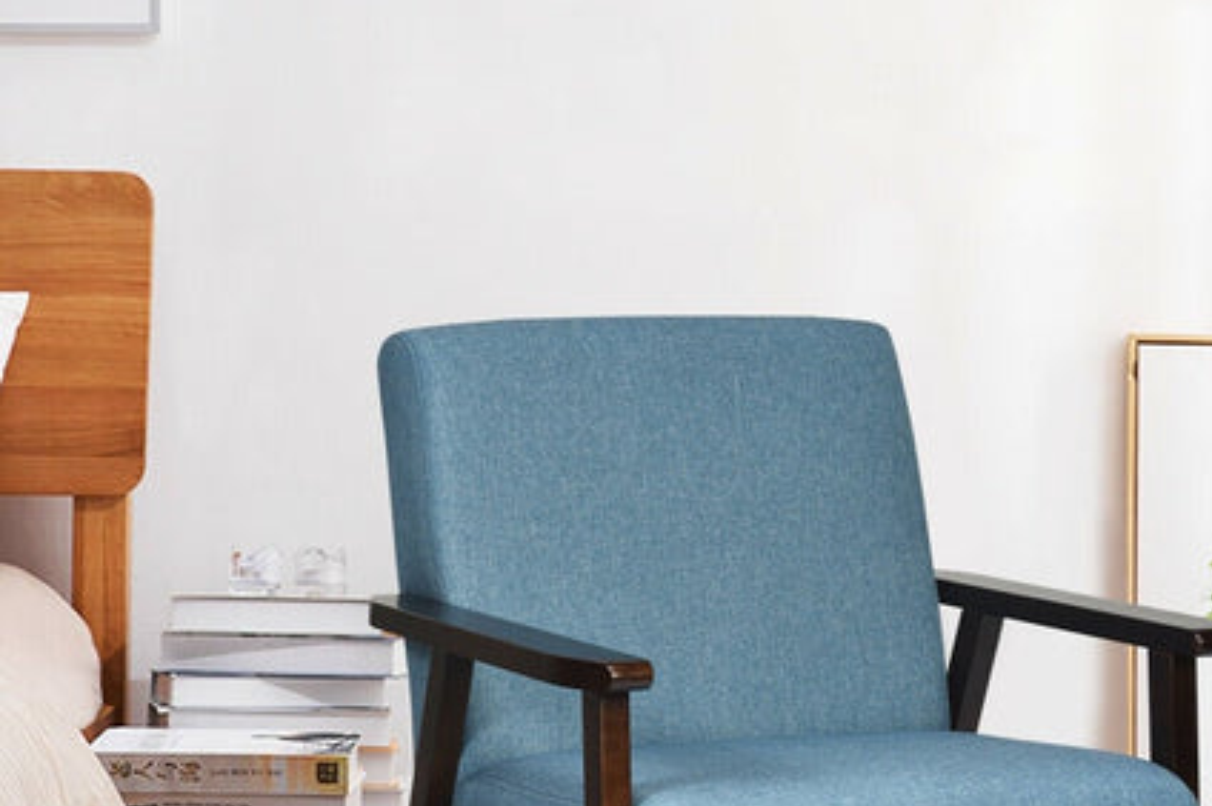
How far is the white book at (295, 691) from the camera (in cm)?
314.5
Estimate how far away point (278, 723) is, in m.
3.146
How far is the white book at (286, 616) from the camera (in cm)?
315.0
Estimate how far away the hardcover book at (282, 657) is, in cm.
314.8
